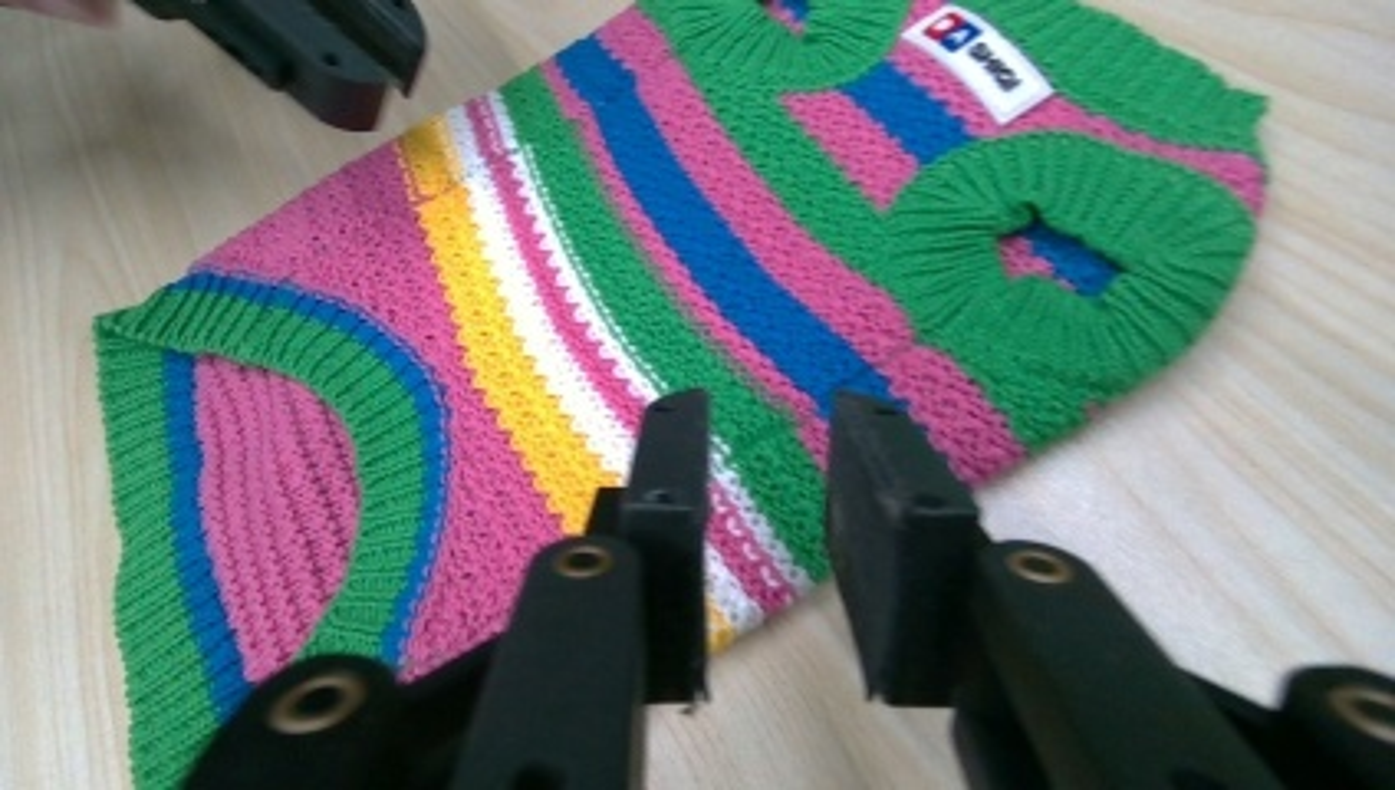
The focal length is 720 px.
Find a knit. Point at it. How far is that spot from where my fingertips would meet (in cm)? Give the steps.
Where the fingertips would meet: pixel (753, 436), depth ≈ 11.2 cm
Knit: pixel (738, 212), depth ≈ 16.5 cm
Ahead = object depth − fingertip depth = 16.5 − 11.2 = 5.3 cm
Right of the fingertips ≈ 0.1 cm
Down from the fingertips ≈ -4.9 cm
Total distance = √(ahead² + right² + down²) = √(5.3² + 0.1² + (-4.9)²) = 7.2 cm
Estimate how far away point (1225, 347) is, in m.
0.137
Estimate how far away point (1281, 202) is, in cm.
14.7
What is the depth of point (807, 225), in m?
0.161
